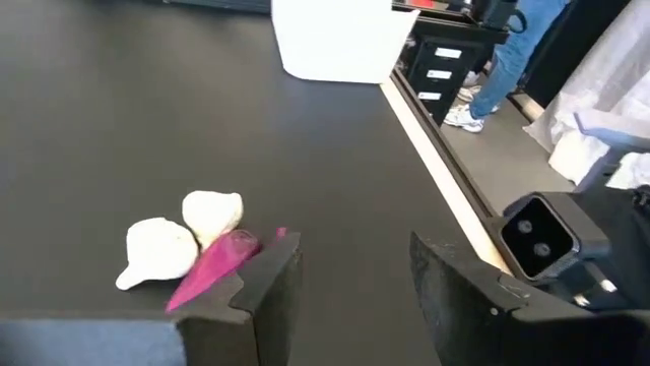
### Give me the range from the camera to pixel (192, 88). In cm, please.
about 30.7 centimeters

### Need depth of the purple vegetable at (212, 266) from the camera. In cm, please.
about 16.7 centimeters

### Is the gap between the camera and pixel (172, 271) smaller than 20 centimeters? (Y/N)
Y

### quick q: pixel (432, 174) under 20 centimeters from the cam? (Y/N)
N

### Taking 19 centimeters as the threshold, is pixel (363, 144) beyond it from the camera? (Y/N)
Y

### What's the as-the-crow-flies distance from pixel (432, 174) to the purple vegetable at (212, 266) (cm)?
about 19.9 centimeters

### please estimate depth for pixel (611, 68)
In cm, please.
about 160.2 centimeters

